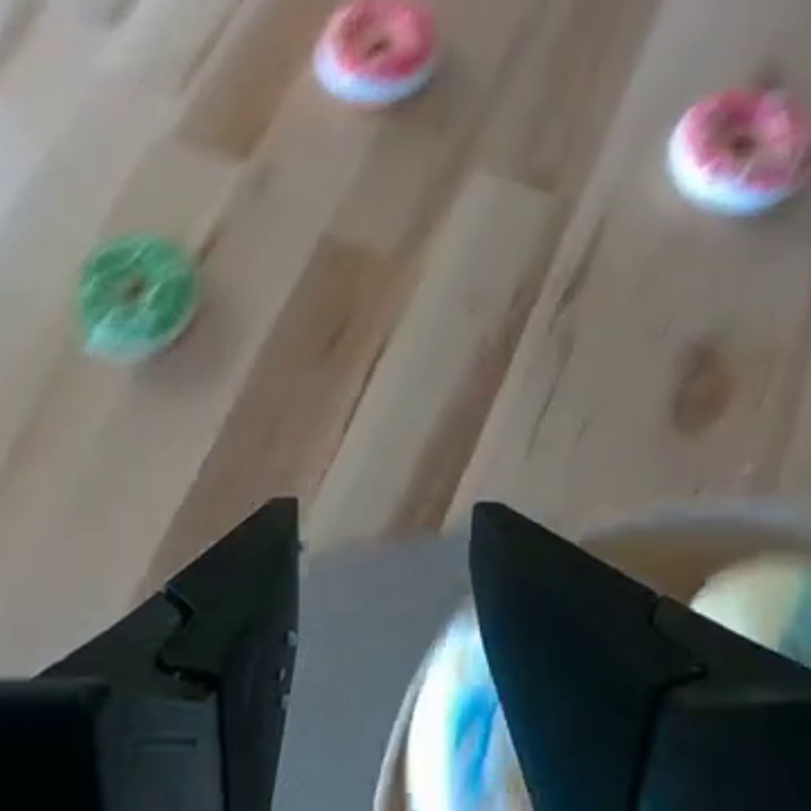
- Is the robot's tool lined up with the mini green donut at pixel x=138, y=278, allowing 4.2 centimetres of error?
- No.
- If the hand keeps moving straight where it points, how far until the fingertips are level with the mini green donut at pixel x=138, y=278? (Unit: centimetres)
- Approx. 17.9 centimetres.
